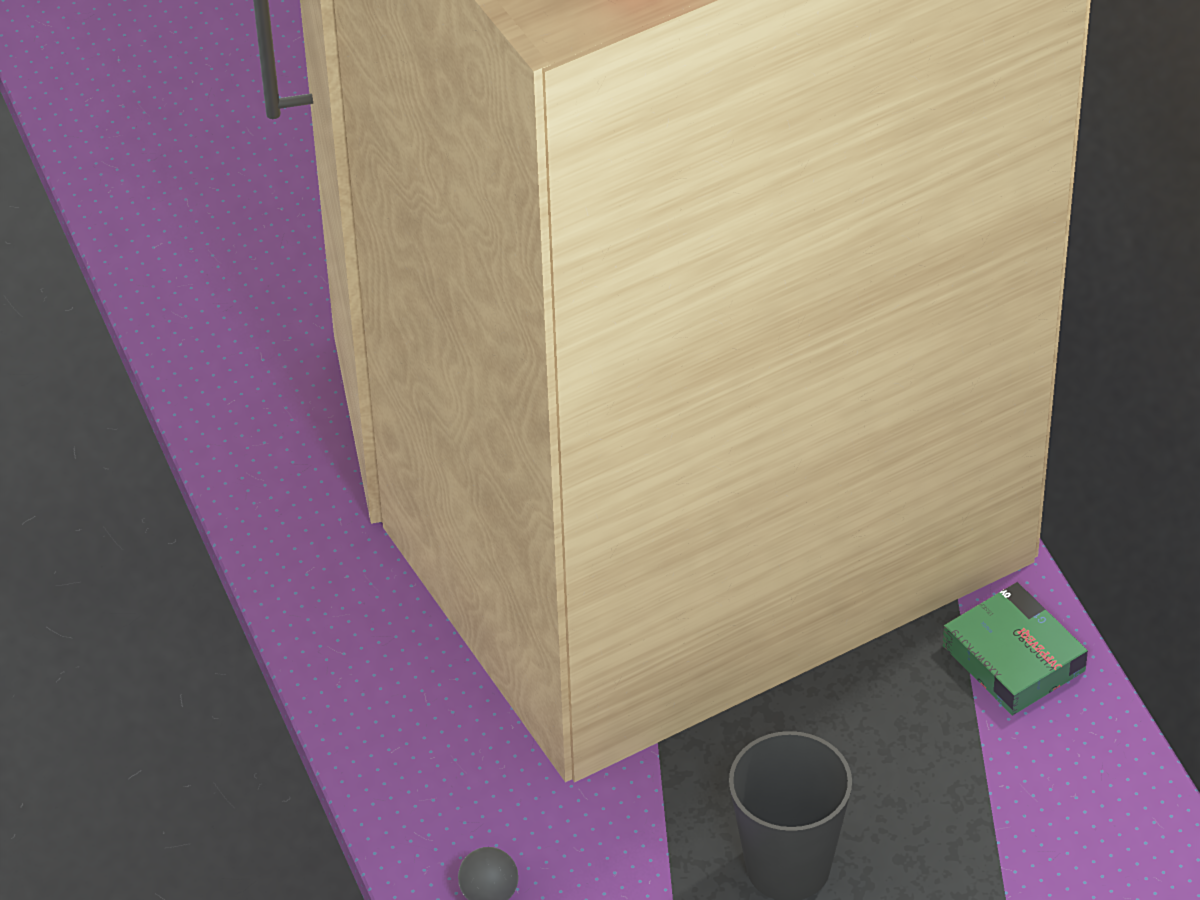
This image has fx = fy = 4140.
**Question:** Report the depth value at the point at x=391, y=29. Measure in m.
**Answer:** 2.67

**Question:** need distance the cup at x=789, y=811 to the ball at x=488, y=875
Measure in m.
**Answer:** 0.22

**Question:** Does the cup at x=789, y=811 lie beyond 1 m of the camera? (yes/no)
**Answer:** Yes

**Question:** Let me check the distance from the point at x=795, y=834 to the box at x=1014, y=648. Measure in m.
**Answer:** 0.28

